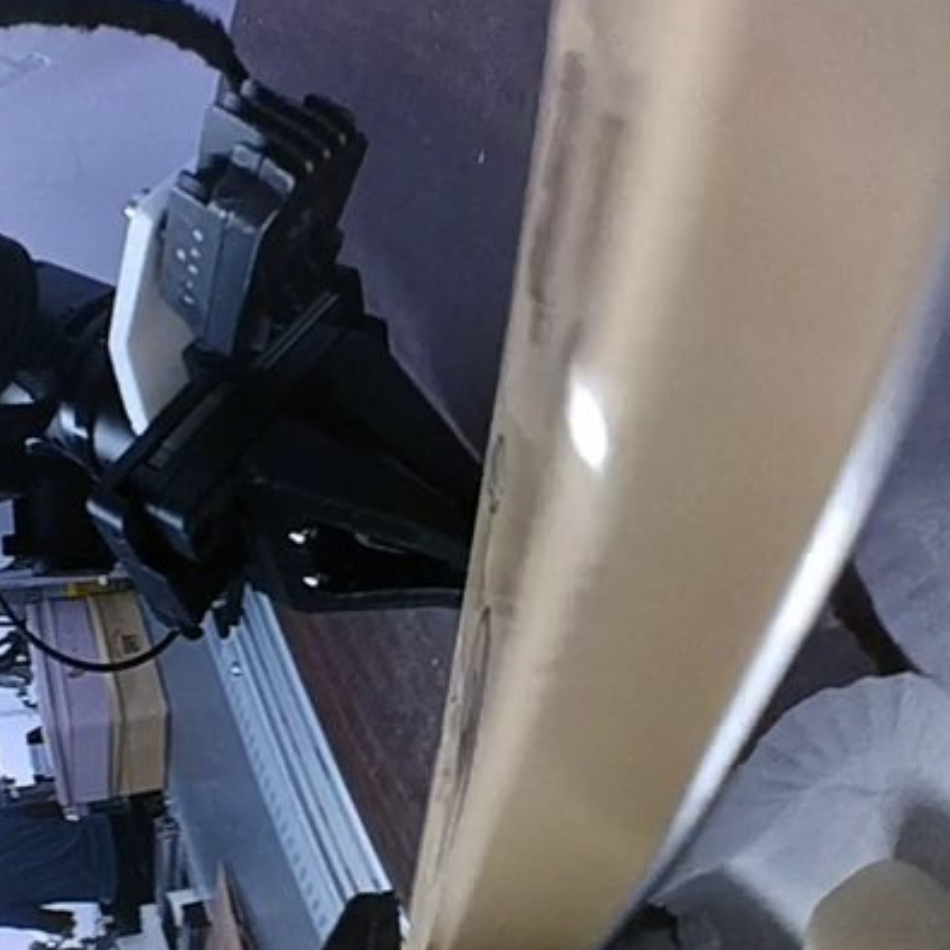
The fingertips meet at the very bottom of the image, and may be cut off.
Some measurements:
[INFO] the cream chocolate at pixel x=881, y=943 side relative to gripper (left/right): right
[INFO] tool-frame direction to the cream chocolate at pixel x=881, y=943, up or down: down
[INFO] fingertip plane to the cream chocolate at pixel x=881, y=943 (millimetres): 11
